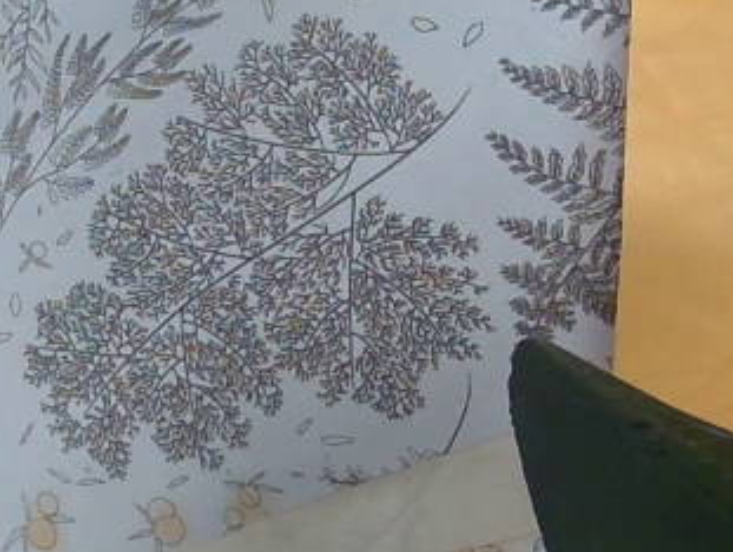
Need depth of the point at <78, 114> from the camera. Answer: 10.3 in.
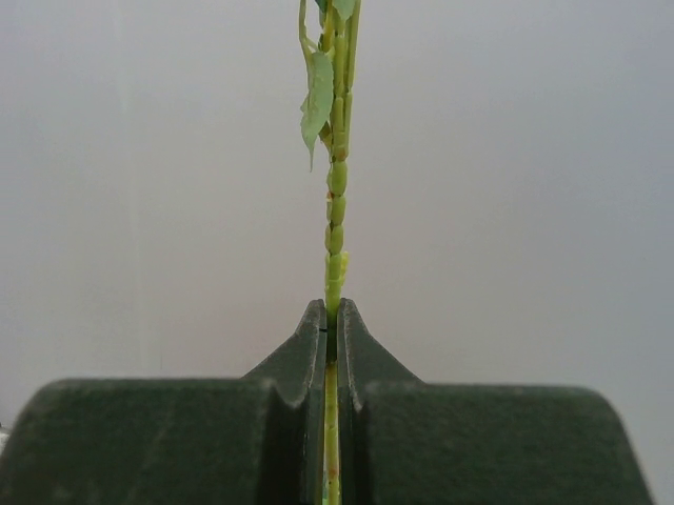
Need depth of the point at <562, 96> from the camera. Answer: 15.9 in.
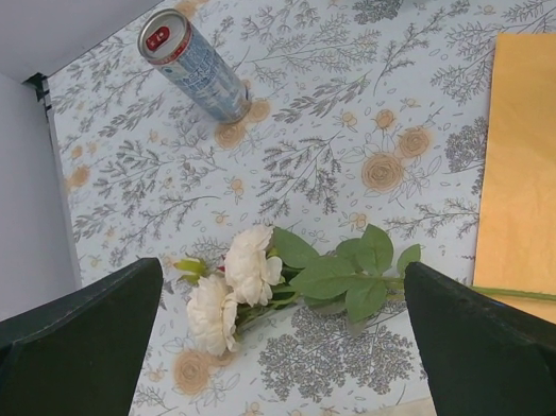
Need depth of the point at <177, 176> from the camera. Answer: 19.5 in.
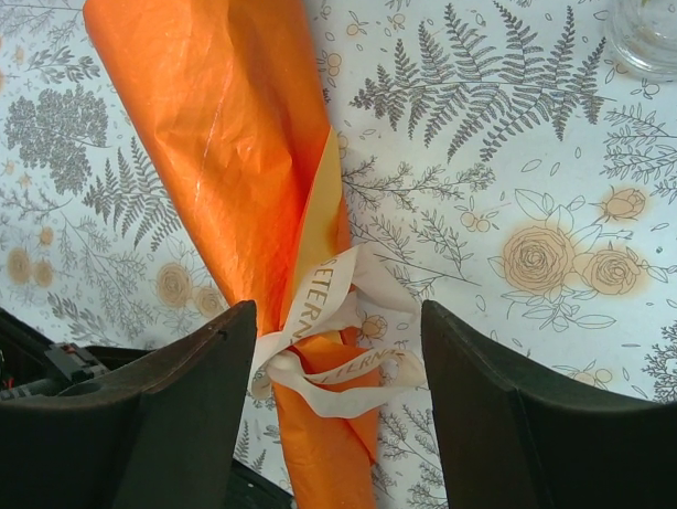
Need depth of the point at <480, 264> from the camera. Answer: 10.9 in.
